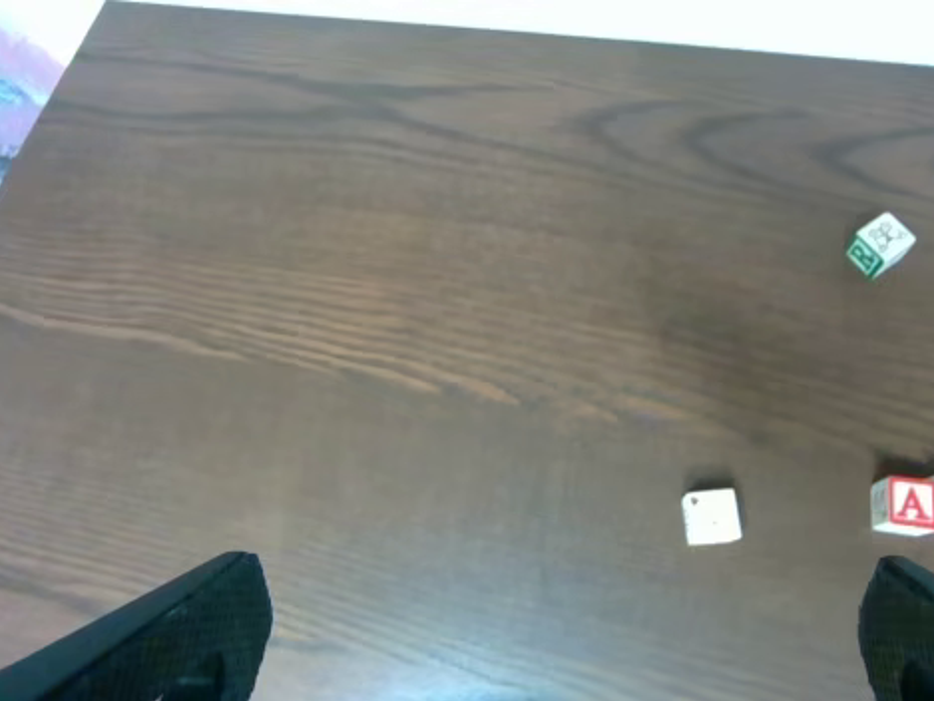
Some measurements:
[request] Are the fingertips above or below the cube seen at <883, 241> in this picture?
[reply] Below.
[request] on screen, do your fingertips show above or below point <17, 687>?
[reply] Above.
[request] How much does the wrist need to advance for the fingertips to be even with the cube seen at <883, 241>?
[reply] Roughly 377 mm.
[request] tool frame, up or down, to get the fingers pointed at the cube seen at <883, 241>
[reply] Down.
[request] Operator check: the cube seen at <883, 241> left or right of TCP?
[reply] Right.
